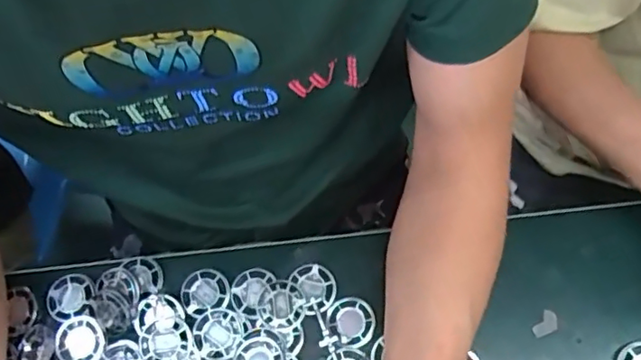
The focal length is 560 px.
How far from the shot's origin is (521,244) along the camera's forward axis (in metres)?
0.471

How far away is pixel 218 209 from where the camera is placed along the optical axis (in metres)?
0.510

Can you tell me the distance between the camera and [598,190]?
62.4cm

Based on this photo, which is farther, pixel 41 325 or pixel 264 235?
pixel 264 235

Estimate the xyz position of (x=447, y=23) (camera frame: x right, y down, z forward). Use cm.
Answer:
(7.1, -8.8, 31.4)

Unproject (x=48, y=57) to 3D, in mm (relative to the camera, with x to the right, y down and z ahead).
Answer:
(-140, -63, 294)

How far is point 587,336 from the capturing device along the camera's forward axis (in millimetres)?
445

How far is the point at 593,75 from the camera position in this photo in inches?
17.40

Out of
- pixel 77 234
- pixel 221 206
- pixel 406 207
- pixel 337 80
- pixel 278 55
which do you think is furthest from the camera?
pixel 77 234

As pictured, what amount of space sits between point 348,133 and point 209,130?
0.125 meters

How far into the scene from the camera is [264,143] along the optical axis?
0.427 m

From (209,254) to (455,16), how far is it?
11.22 inches

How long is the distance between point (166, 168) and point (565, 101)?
12.98 inches

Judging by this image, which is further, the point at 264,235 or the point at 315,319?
the point at 264,235

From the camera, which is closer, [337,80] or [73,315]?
[337,80]

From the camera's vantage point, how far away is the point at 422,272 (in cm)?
37.8

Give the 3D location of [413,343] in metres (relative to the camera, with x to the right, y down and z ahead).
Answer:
(0.059, 0.105, 0.361)

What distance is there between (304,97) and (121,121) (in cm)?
11.6

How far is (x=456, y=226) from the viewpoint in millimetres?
378

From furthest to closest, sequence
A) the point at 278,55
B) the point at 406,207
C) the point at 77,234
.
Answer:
the point at 77,234, the point at 406,207, the point at 278,55

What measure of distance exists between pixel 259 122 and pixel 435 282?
161 millimetres

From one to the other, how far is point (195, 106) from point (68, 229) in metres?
0.724

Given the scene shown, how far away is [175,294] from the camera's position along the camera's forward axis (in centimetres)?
47.2
